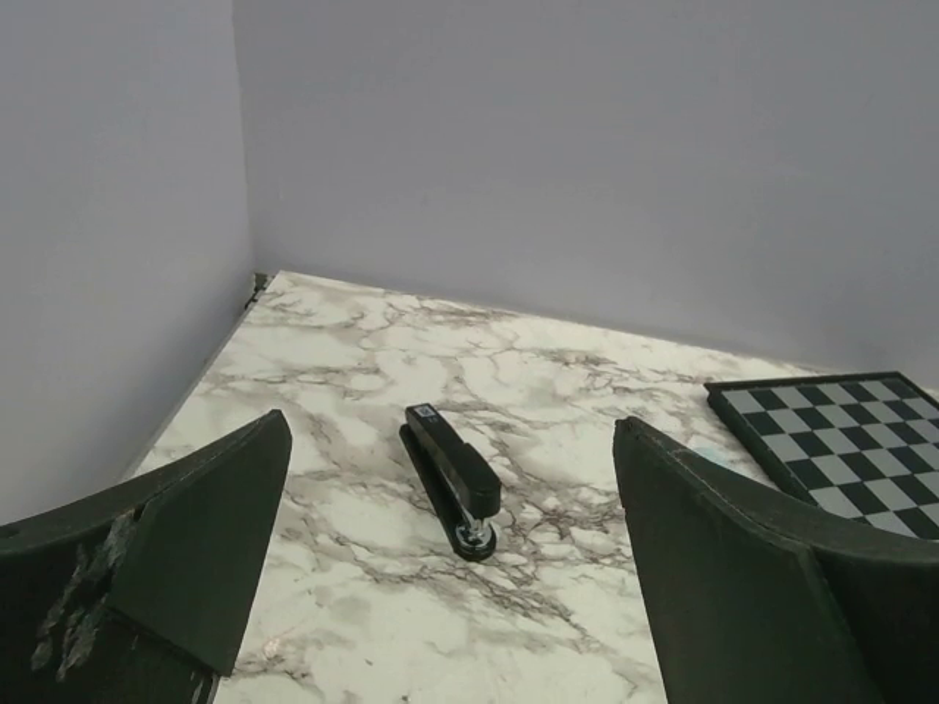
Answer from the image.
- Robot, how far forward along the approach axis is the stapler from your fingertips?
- Roughly 12.4 cm.
